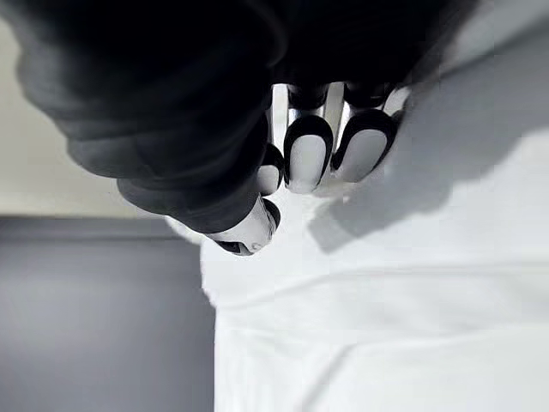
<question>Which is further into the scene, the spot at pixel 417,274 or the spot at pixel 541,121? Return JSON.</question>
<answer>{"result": "spot at pixel 417,274"}</answer>
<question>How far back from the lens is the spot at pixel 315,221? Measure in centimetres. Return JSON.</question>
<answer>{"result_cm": 18.3}</answer>
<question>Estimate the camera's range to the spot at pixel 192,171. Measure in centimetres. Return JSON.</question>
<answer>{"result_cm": 6.0}</answer>
